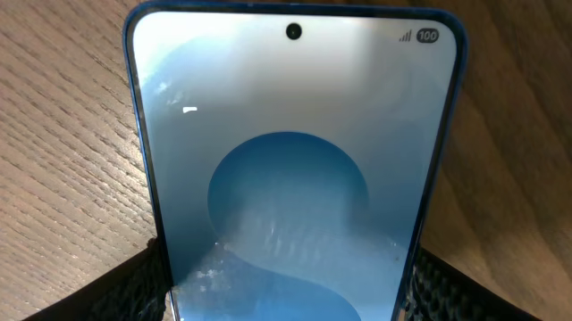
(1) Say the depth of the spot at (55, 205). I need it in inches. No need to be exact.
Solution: 4
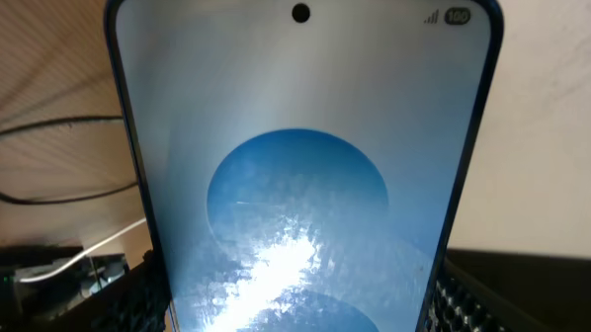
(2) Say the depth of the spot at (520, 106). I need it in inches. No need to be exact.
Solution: 17
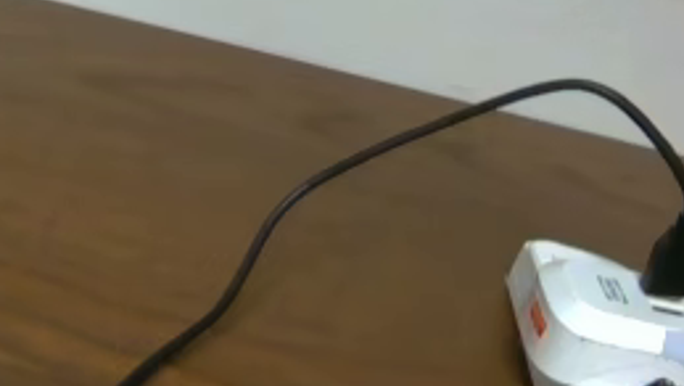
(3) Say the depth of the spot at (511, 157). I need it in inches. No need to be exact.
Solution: 22
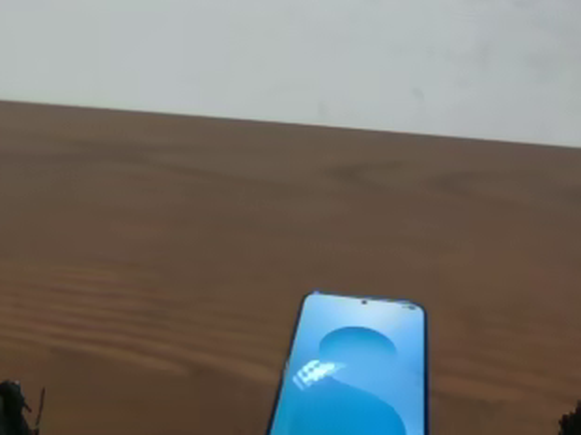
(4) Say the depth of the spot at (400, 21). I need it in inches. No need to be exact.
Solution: 22
